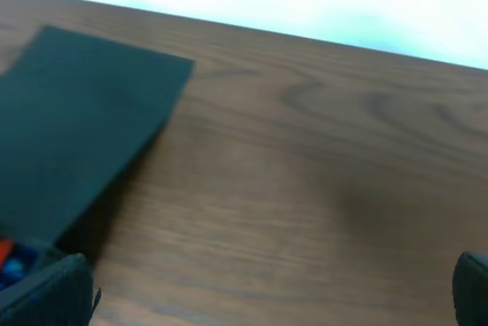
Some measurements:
**As the wrist camera sees it, which direction, right or left, brings the gripper toward contact with the lid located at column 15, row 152?**
left

**Compared with the left side of the image, does the right side show more or less of the lid?**
less

